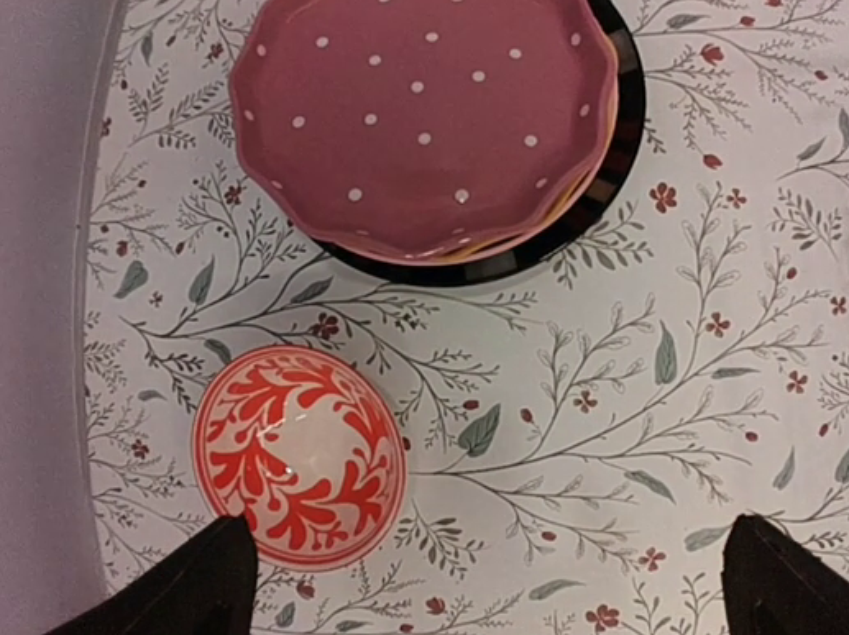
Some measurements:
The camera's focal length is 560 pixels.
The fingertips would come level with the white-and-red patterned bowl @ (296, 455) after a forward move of 15.5 cm.
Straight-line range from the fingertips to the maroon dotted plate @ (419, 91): 23.2 cm.
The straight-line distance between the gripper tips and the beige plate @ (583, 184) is 20.9 cm.
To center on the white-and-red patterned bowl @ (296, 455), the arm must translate left.
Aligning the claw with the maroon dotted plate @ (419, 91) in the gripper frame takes 3.6 cm to the left and 5.2 cm up.
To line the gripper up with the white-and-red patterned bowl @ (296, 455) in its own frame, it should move 10.8 cm to the left and 13.0 cm down.
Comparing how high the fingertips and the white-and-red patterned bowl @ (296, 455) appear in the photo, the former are lower.
